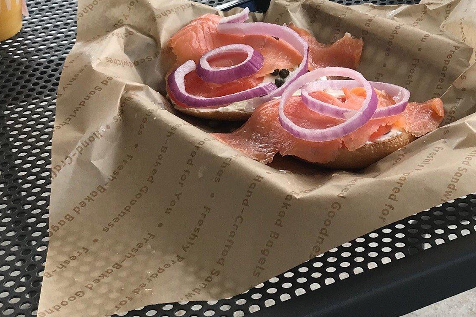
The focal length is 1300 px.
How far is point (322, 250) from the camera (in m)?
0.81
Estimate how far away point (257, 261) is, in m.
0.82
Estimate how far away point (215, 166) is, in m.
0.86
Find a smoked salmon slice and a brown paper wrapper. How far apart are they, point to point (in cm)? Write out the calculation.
Smoked salmon slice: pixel (283, 142), depth ≈ 90.1 cm
Brown paper wrapper: pixel (240, 204), depth ≈ 84.4 cm
Offset across the image ≈ 4.5 cm
Depth offset = 90.1 − 84.4 = 5.7 cm
Total distance = √(offset across the image² + depth offset²) = √(4.5² + 5.7²) = 7.3 cm
